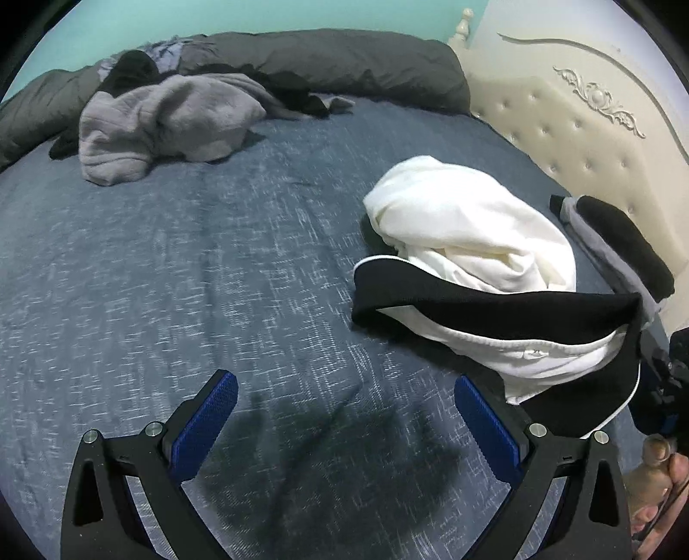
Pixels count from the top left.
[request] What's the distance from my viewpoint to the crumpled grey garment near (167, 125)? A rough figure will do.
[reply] 10 in
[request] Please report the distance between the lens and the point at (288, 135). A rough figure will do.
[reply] 16 in
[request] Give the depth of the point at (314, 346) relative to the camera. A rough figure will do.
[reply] 7 in
